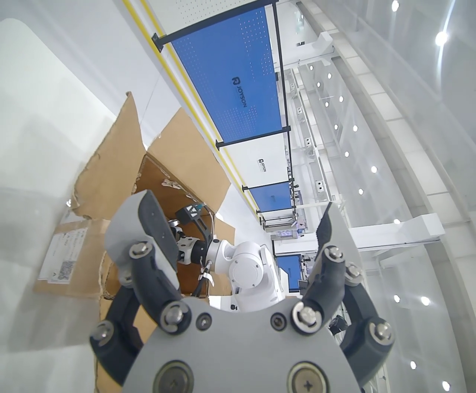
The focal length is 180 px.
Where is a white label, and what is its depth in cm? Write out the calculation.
Position in the image: (65, 246)
Edges: (52, 282), (71, 231)
Span in the image = sqrt((71 - 52)**2 + (282 - 231)**2) = 54 px
True span ~ 7.7 cm
Distance from the camera = focal length * true span / span in the image = 180 * 7.7 / 54 = 25.7 cm
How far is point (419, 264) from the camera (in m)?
4.32
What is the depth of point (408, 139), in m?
4.51
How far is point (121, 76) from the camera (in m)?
1.23
